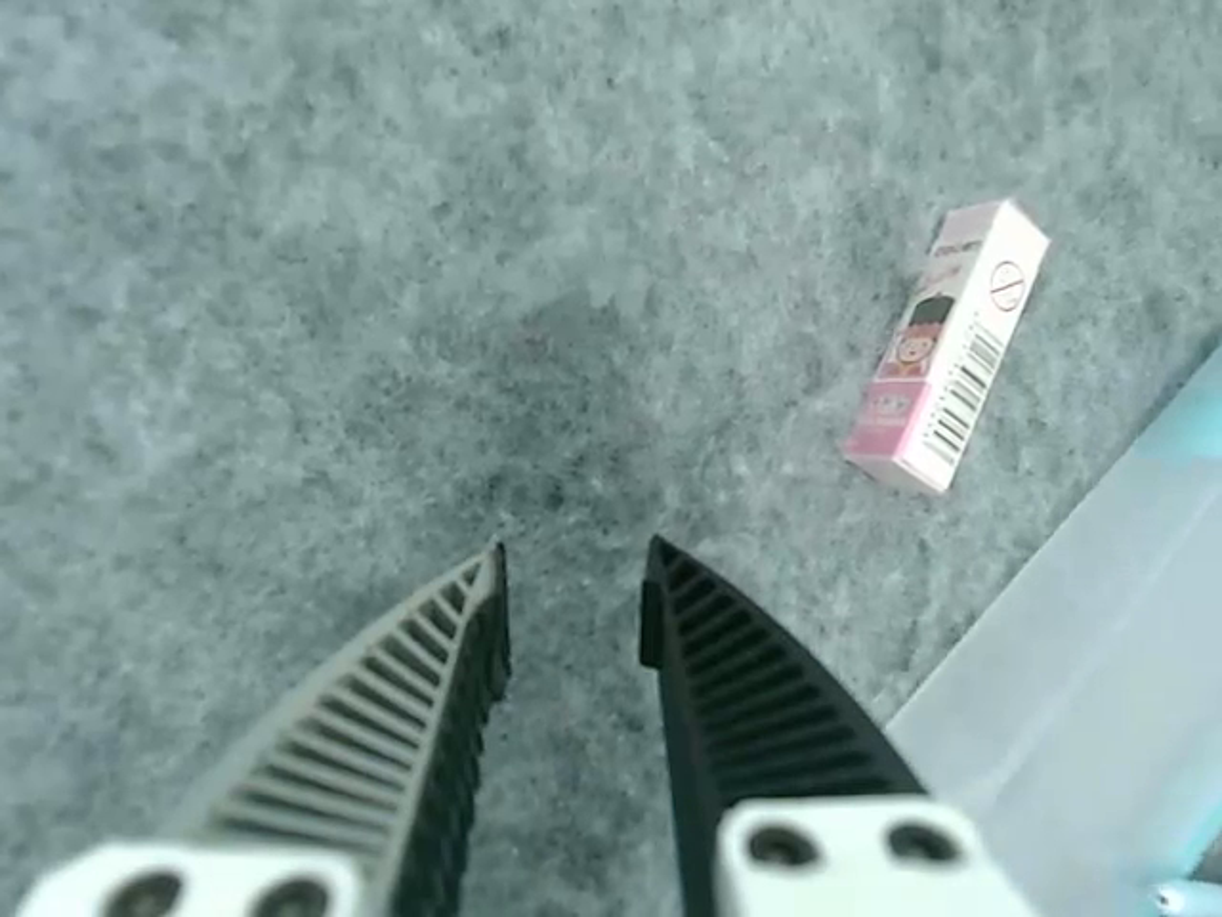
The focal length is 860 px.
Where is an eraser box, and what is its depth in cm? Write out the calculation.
Location: (946, 344)
Edges: (900, 321), (999, 362)
Size in pixels = √((999 − 900)² + (362 − 321)²) = 107 px
Real size ≈ 2.4 cm
Distance from the camera = focal length × real size / size in pixels = 860 × 2.4 / 107 = 19.3 cm
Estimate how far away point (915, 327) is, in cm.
20.5
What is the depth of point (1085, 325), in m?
0.243
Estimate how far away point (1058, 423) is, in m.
0.239
